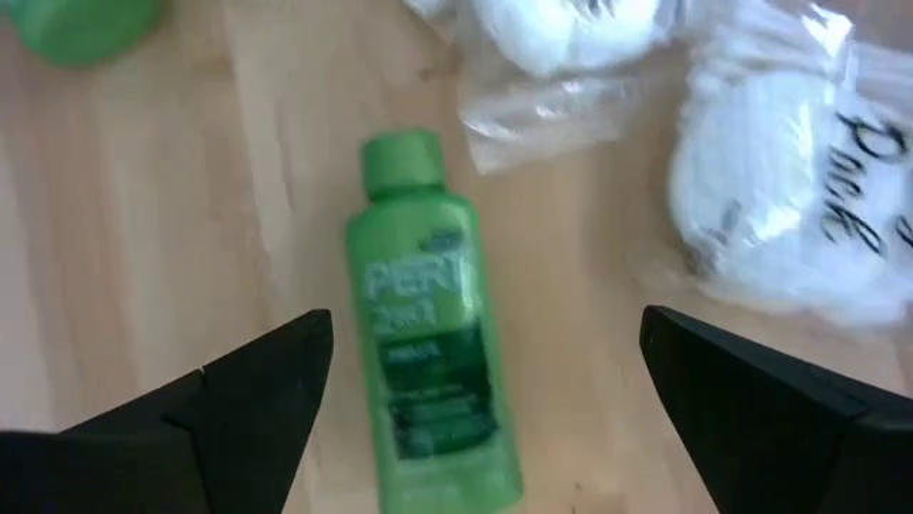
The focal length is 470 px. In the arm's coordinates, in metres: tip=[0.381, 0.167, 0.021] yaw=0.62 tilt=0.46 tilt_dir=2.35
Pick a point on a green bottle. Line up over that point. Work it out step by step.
Green bottle: at (442, 426)
Going straight down, the gripper lands at: (499, 331)
Offset right in the picture ≈ -0.014 m
Offset up in the picture ≈ -0.021 m
Picture right, in the arm's axes = (cos(yaw), sin(yaw)) = (cos(0.62), sin(0.62)) = (0.814, 0.581)
Picture up, in the arm's axes = (-sin(yaw), cos(yaw)) = (-0.581, 0.814)
Move = offset right * picture right + offset up * picture up = -0.014 * (0.814, 0.581) + (-0.021) * (-0.581, 0.814) = (0.001, -0.025) m
Goal = tip + move = (0.381, 0.167) + (0.001, -0.025) = (0.382, 0.142) m
Length of the move = sqrt(0.001^2 + (-0.025)^2) = 0.025 m
Already lined up (within 0.02 m)? 0.025 >= 0.02, so no
